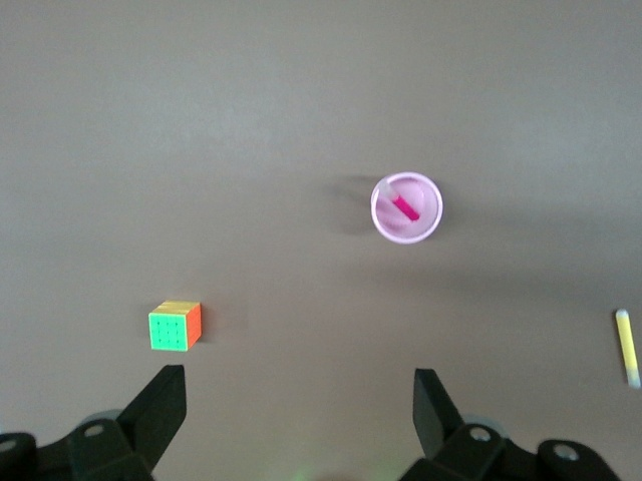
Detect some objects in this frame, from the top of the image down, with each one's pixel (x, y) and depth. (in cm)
- pink marker: [386, 189]; 48.4 cm
- pink cup: [420, 192]; 57.0 cm
- colorful puzzle cube: [174, 325]; 59.6 cm

